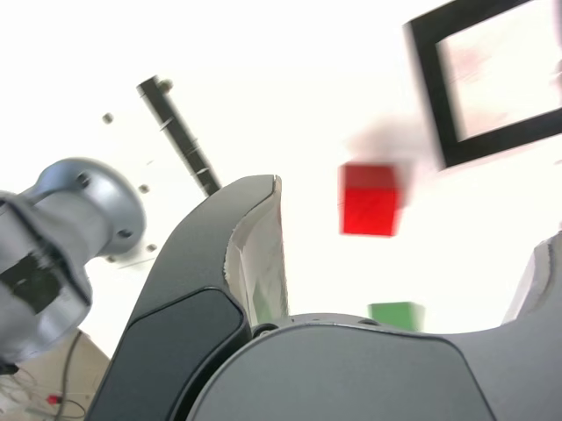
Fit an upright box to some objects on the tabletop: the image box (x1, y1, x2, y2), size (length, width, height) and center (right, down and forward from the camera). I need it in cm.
1. red cube: [341, 163, 400, 236], [3.9, 3.9, 4.0], [6.4, -1.0, 25.6] cm

